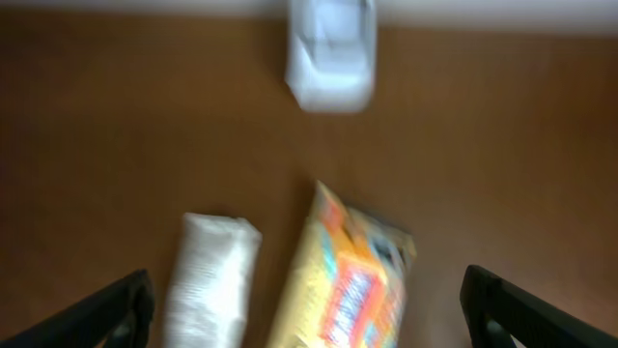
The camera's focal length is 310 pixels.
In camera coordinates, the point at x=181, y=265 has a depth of 316 millimeters.
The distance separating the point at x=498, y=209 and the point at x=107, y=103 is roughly 489 millimeters.
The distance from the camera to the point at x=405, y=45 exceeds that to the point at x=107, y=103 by 79 millimeters.
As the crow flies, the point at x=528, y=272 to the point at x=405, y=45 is 337 millimeters.
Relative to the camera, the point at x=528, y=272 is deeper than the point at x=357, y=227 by 85 millimeters.
